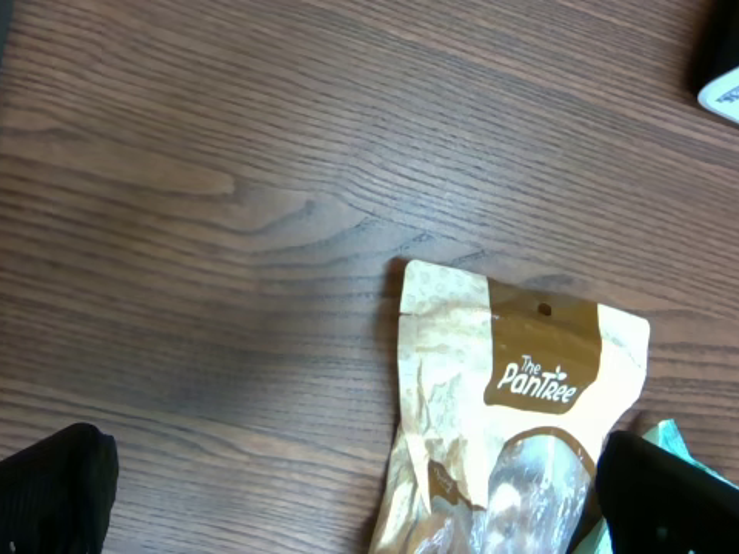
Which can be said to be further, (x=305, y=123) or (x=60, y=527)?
(x=305, y=123)

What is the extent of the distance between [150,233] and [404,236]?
0.411ft

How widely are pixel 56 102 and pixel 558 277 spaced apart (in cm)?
26.5

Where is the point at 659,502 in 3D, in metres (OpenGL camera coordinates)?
(0.045, -0.035, -0.079)

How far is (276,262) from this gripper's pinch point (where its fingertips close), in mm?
165

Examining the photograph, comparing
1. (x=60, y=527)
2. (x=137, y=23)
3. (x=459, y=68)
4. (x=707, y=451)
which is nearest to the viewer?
(x=60, y=527)

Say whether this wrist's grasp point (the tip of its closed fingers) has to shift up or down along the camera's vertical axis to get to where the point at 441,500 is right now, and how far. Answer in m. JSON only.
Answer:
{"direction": "down", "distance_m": 0.077}

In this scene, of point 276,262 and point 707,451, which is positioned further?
point 707,451

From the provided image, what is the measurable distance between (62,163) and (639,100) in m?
0.296

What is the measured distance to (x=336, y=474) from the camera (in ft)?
0.873

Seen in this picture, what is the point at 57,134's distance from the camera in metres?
0.225

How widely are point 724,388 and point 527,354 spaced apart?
155 mm

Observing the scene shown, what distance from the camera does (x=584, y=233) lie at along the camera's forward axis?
10.90 inches

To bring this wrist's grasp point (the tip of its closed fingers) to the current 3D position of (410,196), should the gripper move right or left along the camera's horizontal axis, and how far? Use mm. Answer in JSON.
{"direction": "right", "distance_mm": 25}

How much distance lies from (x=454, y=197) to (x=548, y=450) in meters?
0.142

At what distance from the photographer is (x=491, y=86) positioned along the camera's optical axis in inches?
10.20

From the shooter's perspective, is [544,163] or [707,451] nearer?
[544,163]

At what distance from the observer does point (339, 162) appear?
24.9 centimetres

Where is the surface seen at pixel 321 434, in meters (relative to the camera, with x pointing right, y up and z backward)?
(-0.026, -0.083, -0.262)

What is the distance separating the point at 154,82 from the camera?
9.05 inches

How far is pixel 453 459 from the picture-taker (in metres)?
0.232

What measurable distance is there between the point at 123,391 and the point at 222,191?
0.110 meters

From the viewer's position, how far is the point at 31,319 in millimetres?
230

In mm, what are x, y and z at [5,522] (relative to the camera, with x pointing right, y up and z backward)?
(-51, -34, -67)

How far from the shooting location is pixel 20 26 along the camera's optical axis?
21.8cm

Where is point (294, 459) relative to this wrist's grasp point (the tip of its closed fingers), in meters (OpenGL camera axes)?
(-0.035, -0.062, -0.166)

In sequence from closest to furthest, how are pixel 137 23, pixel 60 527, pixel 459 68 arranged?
pixel 60 527 < pixel 137 23 < pixel 459 68
